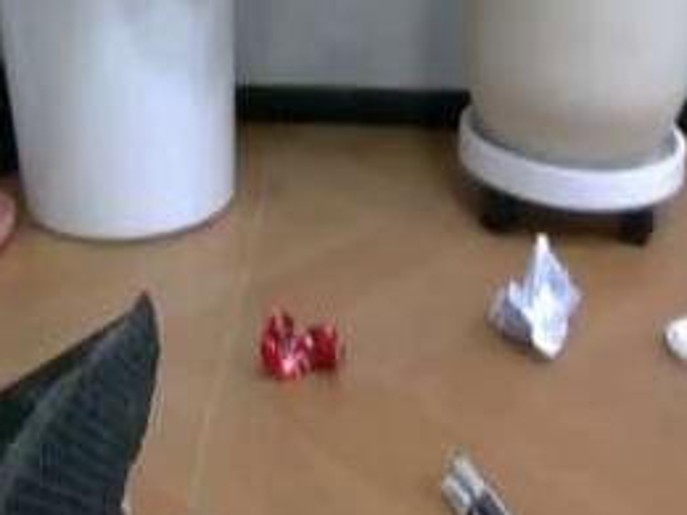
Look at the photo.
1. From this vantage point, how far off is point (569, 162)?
1.32 meters.
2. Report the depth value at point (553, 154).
1.33 meters.
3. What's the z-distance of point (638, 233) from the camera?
1.37 meters.
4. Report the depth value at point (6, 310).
1.21 meters.
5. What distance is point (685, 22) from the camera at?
1.27 meters.
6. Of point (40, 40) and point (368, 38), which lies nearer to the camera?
Point (40, 40).
